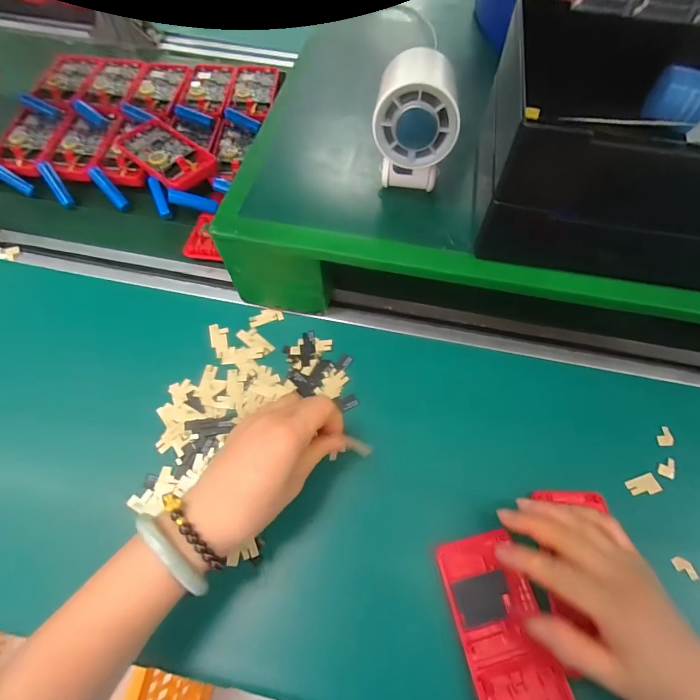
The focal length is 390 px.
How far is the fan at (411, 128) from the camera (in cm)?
31.0
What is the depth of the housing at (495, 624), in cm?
28.6
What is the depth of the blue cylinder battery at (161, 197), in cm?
45.9
